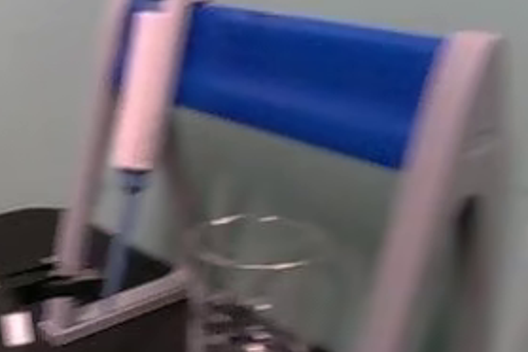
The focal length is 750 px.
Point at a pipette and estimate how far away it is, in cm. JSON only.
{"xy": [159, 29], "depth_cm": 47.8}
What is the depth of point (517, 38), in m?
0.423
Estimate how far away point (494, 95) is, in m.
0.363
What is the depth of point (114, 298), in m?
0.651
